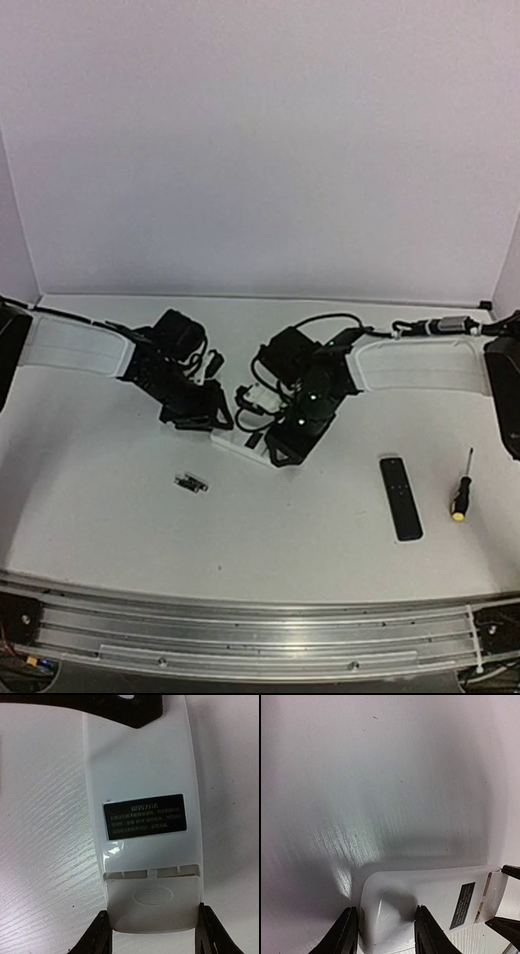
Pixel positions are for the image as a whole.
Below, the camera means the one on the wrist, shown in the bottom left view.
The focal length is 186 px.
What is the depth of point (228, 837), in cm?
10.5
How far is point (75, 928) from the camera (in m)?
0.114
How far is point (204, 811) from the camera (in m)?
0.103
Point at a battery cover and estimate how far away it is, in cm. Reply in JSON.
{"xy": [153, 902], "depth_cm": 8.7}
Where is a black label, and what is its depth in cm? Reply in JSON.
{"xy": [144, 817], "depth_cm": 8.5}
